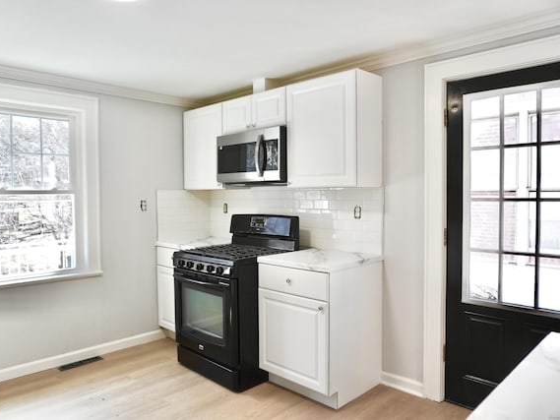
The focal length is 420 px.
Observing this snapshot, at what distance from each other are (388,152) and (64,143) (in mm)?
2602

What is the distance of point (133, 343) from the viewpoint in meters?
3.79

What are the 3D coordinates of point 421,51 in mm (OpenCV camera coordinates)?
(918, -1028, 2745)

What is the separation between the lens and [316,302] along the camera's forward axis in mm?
2634

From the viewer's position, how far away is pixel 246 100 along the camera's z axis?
3423mm

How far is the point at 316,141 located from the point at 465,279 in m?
1.32

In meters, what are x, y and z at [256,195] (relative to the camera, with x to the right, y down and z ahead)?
(-0.22, -0.14, 3.86)

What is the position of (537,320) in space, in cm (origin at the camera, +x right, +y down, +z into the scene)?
(144, 62, 238)

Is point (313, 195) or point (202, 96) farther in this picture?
point (202, 96)

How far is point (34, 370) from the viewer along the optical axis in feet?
10.5

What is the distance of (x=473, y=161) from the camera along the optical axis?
2616 millimetres

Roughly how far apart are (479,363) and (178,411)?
190 cm

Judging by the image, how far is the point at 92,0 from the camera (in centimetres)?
199

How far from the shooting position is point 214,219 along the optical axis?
4354 millimetres

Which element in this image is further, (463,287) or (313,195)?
(313,195)

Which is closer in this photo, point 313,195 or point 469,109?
point 469,109

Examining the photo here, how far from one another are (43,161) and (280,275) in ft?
7.01

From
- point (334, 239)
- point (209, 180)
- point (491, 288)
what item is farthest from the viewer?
point (209, 180)

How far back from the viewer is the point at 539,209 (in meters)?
2.36

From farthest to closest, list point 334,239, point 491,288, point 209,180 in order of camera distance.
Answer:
point 209,180 → point 334,239 → point 491,288

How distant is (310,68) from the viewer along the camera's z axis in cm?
316

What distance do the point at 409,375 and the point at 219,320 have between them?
4.50 feet

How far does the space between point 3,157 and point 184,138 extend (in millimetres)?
1563
